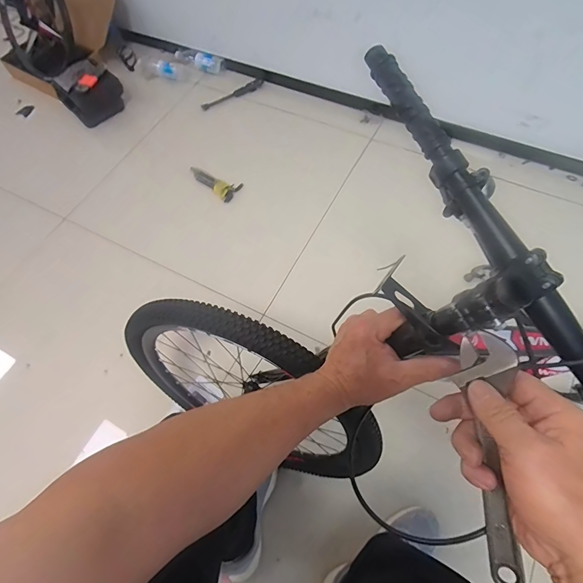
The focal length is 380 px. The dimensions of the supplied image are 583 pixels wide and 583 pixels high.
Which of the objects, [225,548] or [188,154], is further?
[188,154]

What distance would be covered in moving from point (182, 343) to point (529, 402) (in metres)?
0.579

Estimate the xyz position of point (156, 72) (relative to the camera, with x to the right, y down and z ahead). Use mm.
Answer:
(-567, -917, 1570)

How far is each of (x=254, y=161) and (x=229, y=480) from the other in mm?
1248

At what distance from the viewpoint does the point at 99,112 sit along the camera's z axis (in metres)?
1.427

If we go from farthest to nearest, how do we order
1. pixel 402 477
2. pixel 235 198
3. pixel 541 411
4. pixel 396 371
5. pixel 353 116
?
pixel 353 116, pixel 235 198, pixel 402 477, pixel 396 371, pixel 541 411

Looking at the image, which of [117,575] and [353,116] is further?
[353,116]

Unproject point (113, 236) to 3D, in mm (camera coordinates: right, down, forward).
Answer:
(-625, -194, 1319)

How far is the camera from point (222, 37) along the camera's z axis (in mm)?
1554

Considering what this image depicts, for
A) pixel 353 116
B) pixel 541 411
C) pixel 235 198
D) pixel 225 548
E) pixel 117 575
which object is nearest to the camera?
pixel 117 575

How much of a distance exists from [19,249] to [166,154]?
61.1cm

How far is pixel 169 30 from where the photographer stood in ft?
5.235

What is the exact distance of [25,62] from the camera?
1.533 meters

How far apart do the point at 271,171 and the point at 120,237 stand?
58.6 centimetres

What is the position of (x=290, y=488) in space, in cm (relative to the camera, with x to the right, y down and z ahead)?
(-0.2, 46.7, 89.8)

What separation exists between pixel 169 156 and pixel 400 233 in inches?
34.17

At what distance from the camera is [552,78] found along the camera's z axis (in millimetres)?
1181

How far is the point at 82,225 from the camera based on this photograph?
1.295 m

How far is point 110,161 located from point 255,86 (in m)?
0.660

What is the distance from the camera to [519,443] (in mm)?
253

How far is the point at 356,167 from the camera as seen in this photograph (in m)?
1.322

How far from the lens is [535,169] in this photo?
1283mm

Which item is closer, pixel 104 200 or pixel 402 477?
pixel 402 477
